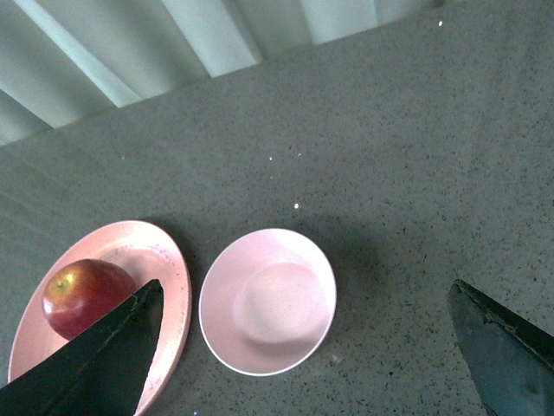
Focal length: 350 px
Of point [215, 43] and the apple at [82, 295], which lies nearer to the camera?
apple at [82, 295]
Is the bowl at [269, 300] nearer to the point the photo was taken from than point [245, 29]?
yes
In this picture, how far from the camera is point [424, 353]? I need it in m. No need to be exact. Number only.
0.26
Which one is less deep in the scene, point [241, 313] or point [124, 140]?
point [241, 313]
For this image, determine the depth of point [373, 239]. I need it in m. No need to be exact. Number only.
0.32
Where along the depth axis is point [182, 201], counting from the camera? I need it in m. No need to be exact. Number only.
0.43
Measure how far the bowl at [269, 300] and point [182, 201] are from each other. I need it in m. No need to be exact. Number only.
0.19
